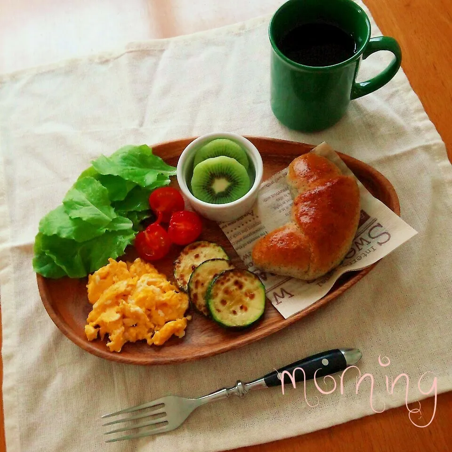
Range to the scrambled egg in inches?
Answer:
19.3 inches
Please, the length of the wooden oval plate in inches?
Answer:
10.2 inches
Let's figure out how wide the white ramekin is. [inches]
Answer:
2.6 inches
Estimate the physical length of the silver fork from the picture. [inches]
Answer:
7.5 inches
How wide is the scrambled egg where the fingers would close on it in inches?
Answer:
2.9 inches
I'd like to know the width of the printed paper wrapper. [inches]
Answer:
5.3 inches
